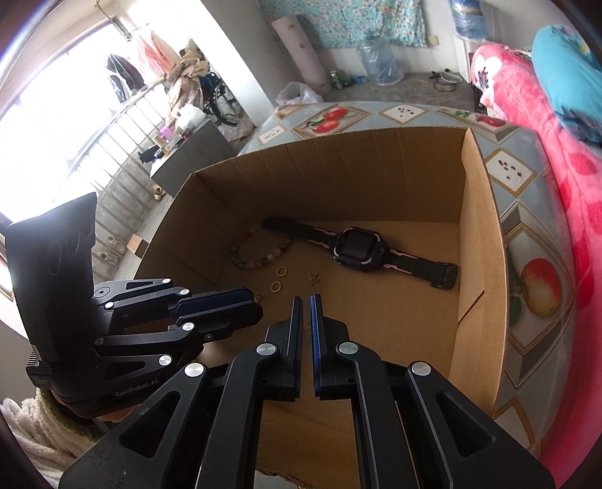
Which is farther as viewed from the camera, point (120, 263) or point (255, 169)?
point (120, 263)

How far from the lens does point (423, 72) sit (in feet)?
4.284

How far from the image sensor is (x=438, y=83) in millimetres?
1150

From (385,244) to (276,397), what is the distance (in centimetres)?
17.3

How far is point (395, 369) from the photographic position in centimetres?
7.3

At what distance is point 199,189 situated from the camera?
26.5 centimetres

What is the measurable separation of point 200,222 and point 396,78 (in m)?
1.842

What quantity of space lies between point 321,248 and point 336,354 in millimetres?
178

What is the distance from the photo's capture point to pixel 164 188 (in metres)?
1.284

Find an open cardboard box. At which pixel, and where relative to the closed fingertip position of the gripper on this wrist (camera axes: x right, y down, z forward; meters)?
[478,240], offset (0.102, -0.040, -0.016)

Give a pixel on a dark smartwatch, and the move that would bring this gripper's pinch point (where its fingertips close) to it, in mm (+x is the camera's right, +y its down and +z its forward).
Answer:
(358, 248), offset (47, -36, 88)

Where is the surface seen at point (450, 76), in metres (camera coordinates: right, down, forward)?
(1.075, -1.288, 1.136)

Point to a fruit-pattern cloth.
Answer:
[534,285]

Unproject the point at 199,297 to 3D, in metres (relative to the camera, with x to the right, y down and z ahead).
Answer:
(-0.072, 0.033, 0.141)

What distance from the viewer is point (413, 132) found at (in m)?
0.137

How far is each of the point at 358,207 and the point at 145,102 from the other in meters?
2.675

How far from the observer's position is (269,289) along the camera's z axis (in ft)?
0.832

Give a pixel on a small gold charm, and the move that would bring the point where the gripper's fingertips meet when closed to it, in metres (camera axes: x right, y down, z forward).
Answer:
(313, 278), offset (0.004, -0.004, 0.108)

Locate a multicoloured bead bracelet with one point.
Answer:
(260, 246)

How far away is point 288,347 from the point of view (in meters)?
0.083

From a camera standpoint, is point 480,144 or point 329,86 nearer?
point 480,144

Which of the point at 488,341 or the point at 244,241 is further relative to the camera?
the point at 244,241
